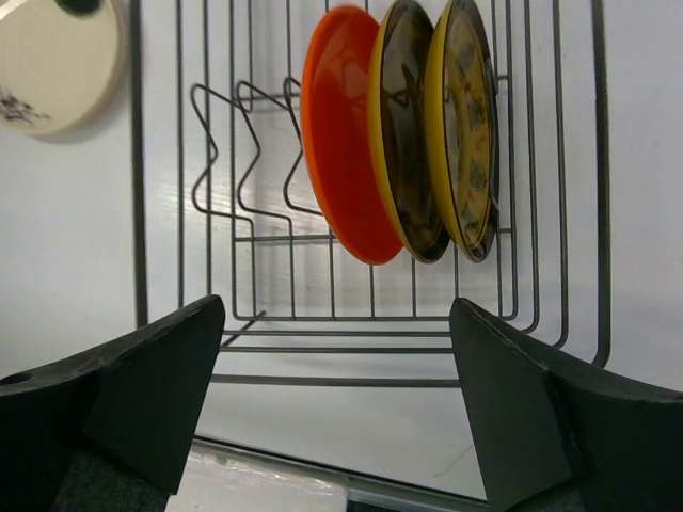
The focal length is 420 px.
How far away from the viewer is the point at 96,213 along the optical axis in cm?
35.9

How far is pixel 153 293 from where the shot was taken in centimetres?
35.3

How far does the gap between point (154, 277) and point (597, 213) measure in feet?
1.16

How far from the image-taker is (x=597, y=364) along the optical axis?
0.31 metres

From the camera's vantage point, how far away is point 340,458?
33.2 centimetres

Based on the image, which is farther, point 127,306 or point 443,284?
point 127,306

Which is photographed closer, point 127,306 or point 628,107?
point 628,107

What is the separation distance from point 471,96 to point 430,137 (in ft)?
0.19

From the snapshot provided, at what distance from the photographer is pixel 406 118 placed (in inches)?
8.01

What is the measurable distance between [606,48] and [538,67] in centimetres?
4.9

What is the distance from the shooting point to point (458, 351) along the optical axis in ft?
0.46

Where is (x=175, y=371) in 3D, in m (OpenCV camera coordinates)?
(-0.047, 0.031, 0.110)

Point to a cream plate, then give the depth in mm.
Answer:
[49, 65], 358 mm

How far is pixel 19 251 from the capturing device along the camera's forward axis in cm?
36.9

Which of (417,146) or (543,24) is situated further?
(543,24)

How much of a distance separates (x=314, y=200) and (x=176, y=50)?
175 millimetres

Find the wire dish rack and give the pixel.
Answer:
[136,160]

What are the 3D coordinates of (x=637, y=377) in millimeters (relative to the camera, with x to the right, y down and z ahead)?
(209, 91, 302)

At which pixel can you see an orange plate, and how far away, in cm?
[347, 140], 22.5 cm

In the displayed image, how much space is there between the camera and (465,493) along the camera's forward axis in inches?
12.56
